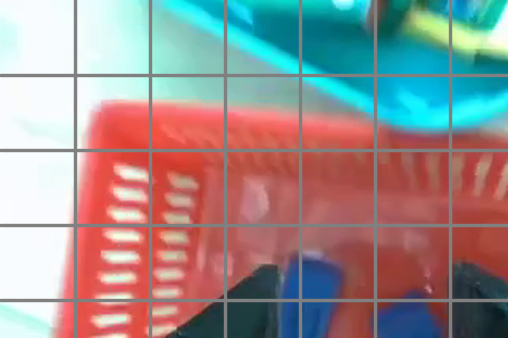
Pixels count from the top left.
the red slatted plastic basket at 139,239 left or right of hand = left
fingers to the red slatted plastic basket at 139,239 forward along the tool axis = 7.0 centimeters
